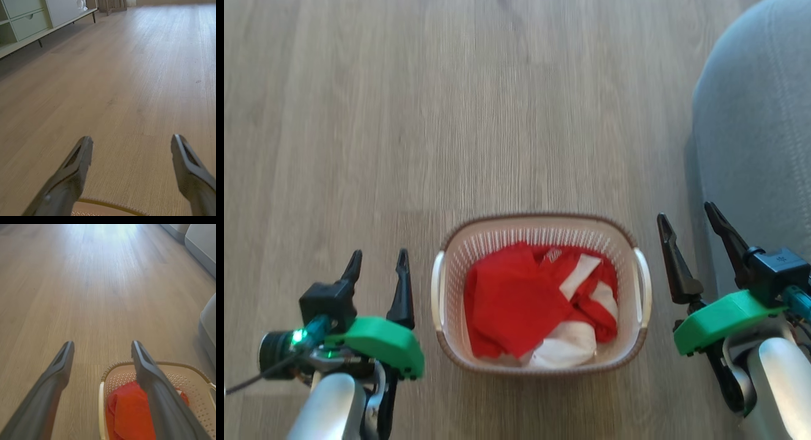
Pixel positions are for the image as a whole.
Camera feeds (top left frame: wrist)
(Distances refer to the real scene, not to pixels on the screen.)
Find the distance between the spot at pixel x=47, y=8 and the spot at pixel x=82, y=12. 62.3 cm.
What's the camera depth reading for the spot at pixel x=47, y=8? 168.4 cm.
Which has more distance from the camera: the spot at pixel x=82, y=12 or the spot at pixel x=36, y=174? The spot at pixel x=82, y=12.
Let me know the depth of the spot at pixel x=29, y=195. 64.7 cm.
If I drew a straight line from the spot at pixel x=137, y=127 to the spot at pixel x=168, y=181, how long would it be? 27.3 cm.
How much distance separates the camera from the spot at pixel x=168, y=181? 59.1 cm.
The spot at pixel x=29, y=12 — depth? 154.9 cm.
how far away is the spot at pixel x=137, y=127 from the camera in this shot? 81.2 cm.
